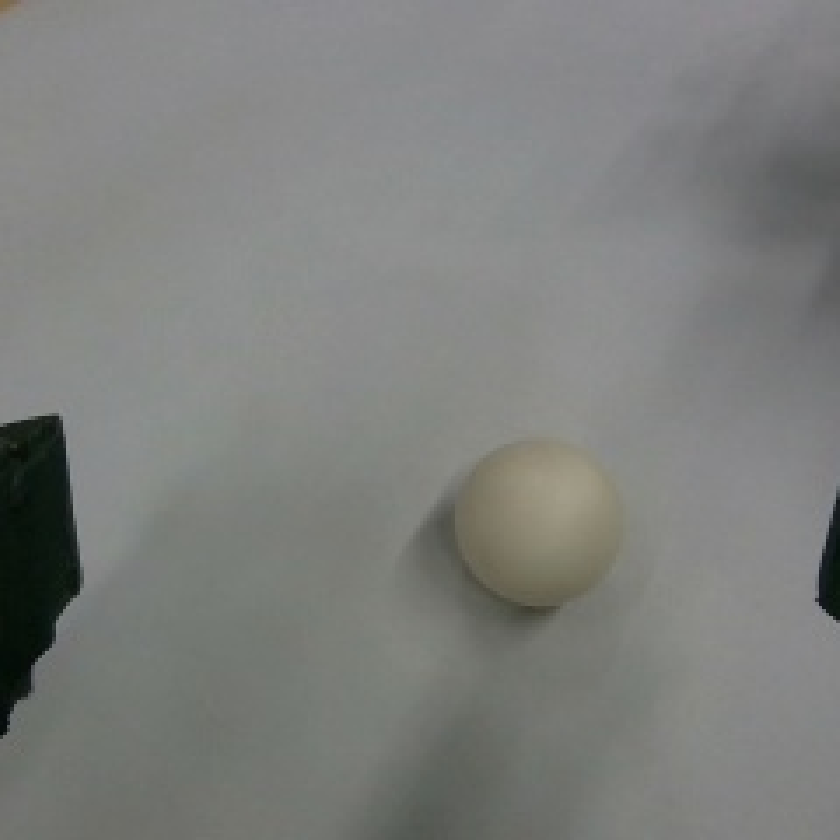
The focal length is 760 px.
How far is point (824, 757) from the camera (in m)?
0.174
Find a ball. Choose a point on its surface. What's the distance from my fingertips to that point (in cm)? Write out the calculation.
Where the fingertips would meet: at (443, 470), depth: about 11.4 cm
Ball: at (540, 523), depth: about 17.1 cm
Ahead = object depth - fingertip depth = 17.1 - 11.4 = 5.7 cm
Right of the fingertips: about 2.7 cm
Down from the fingertips: about 1.6 cm
Distance = sqrt(ahead^2 + right^2 + down^2) = sqrt(5.7^2 + 2.7^2 + 1.6^2) = 6.5 cm
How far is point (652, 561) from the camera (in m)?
0.202
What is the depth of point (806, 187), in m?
0.292
